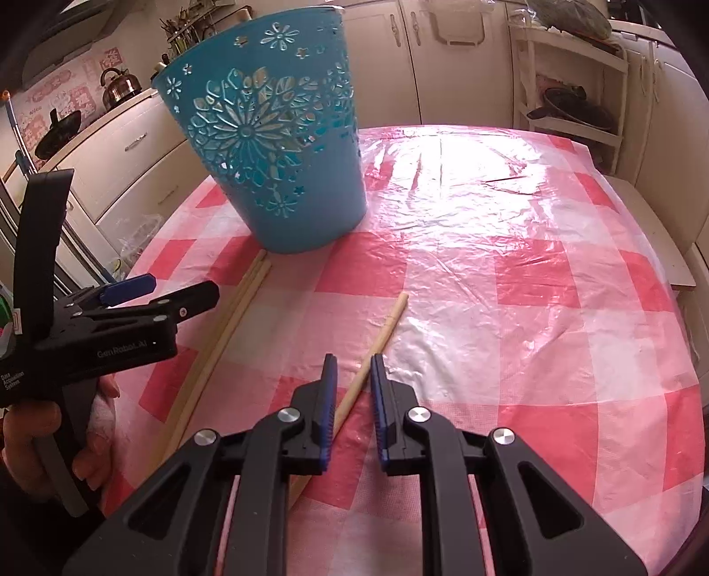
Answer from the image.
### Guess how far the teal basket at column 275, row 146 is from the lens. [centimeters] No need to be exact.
13 centimeters

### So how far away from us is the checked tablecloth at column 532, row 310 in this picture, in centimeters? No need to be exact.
13 centimeters

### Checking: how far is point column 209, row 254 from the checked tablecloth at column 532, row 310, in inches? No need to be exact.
10 inches

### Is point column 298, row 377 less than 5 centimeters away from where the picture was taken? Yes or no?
No

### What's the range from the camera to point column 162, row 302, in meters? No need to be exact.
0.12 meters

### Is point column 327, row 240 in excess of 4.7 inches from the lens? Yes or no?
Yes

